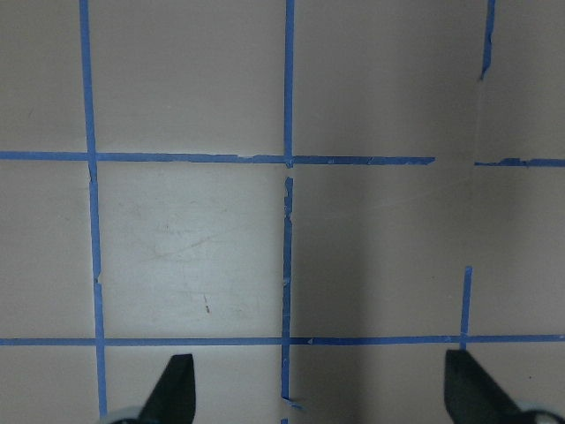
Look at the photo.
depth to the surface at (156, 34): 485 mm.
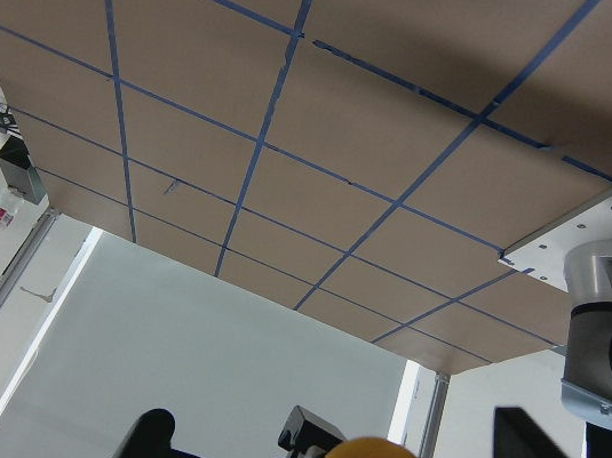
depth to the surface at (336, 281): 1218 mm.
